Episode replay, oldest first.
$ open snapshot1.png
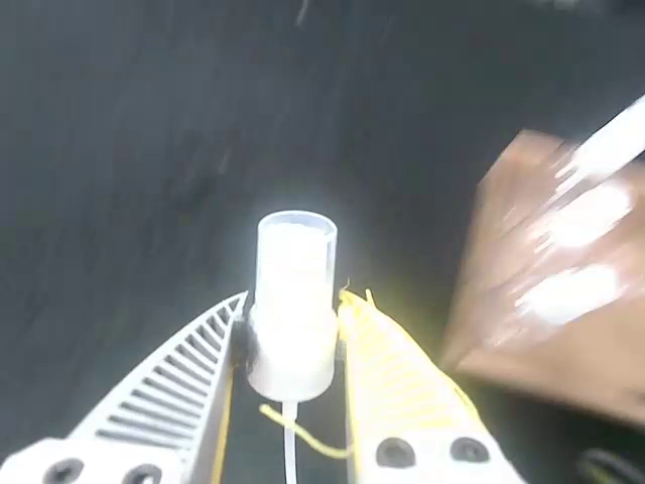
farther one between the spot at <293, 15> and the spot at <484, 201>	spot at <293, 15>
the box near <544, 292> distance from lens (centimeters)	35.8
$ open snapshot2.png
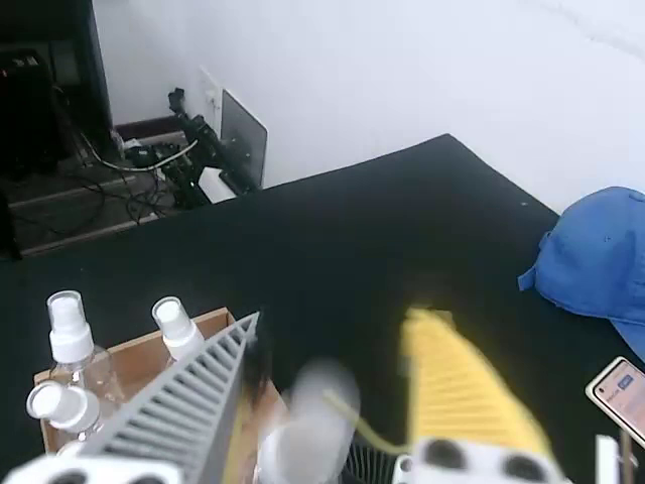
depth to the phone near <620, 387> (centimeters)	48.6
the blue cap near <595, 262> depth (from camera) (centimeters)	52.7
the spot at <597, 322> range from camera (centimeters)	55.0
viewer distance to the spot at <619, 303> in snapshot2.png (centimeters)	53.8
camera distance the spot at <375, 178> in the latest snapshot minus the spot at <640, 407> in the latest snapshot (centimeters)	23.6
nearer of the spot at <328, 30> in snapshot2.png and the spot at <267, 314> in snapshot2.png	spot at <267, 314> in snapshot2.png
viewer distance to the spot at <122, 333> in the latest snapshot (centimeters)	47.2
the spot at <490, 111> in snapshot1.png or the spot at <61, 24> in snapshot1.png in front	spot at <490, 111> in snapshot1.png
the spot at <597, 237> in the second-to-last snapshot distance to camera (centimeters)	36.8
